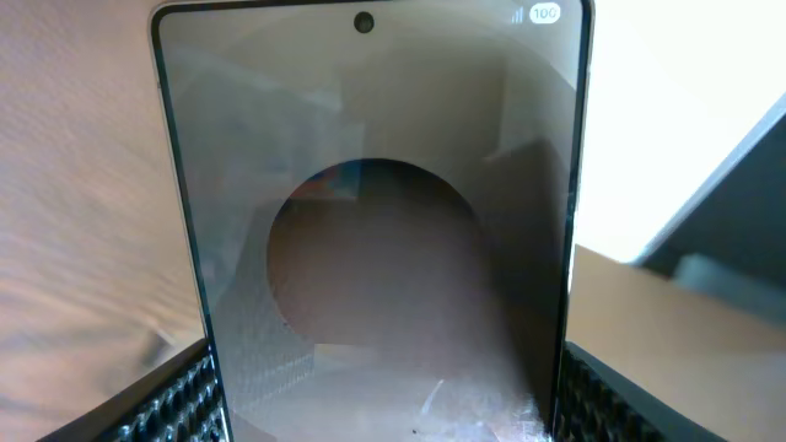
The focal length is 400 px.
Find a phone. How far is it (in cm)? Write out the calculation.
Position in the image: (375, 118)
Endpoints: (184, 221), (571, 221)
Span in pixels = 571 − 184 = 387 px
Physical span ≈ 7.6 cm
Distance from the camera = focal length × physical span / span in pixels = 400 × 7.6 / 387 = 7.9 cm
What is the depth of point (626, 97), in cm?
57.3
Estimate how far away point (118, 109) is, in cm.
22.6
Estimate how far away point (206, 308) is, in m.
0.09
